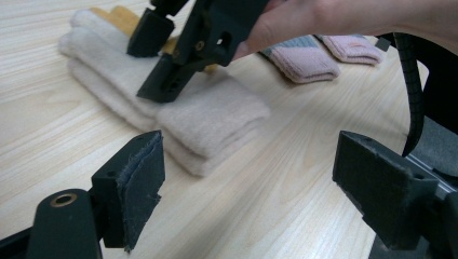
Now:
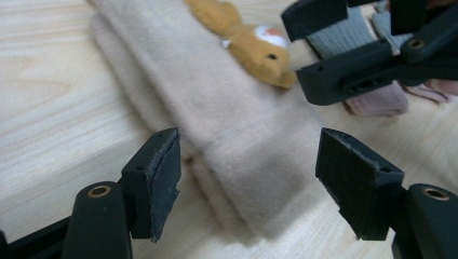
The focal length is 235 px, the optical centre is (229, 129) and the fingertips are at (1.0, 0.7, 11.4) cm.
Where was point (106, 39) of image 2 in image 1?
[80, 71]
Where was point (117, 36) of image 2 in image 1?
[86, 65]
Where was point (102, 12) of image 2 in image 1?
[73, 54]
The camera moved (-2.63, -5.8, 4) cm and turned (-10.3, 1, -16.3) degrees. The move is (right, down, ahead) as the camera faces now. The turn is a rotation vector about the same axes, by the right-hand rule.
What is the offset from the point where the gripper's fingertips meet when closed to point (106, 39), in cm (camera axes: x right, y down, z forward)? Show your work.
In image 1: (80, 71)
Lens distortion: small
Without the rotation = (80, 71) rotated by (10.3, -1, 16.3) degrees = (92, -22)
Disparity in y = -22 - 39 = -61 px
Pixels from centre = -22 - 129 = -151 px
Depth = (focal length × move down - pixels from centre × move ahead) / disparity = (235 × (-5.8) - (-151) × 4) / (-61) = (-1363 - (-604)) / (-61) = -759 / (-61) = 12.4 cm
Right of the camera = (x - centre x) × depth / focal length = (106 - 229) × 12.4 / 235 = -6.5 cm
Down from the camera = (y - centre y) × depth / focal length = (39 - 129) × 12.4 / 235 = -4.7 cm
Offset = (right, down, depth) - fingertips = (-6.5, -4.7, 12.4) - (1.0, 0.7, 11.4) = (-7.5, -5.4, 1.0) cm
Between the fingers? no
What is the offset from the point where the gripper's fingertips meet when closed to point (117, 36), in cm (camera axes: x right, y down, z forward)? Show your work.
In image 1: (86, 65)
Lens distortion: small
Without the rotation = (86, 65) rotated by (10.3, -1, 16.3) degrees = (100, -27)
Disparity in y = -27 - 36 = -63 px
Pixels from centre = -27 - 129 = -156 px
Depth = (focal length × move down - pixels from centre × move ahead) / disparity = (235 × (-5.8) - (-156) × 4) / (-63) = (-1363 - (-624)) / (-63) = -739 / (-63) = 11.7 cm
Right of the camera = (x - centre x) × depth / focal length = (117 - 229) × 11.7 / 235 = -5.6 cm
Down from the camera = (y - centre y) × depth / focal length = (36 - 129) × 11.7 / 235 = -4.6 cm
Offset = (right, down, depth) - fingertips = (-5.6, -4.6, 11.7) - (1.0, 0.7, 11.4) = (-6.6, -5.3, 0.3) cm
Between the fingers? no
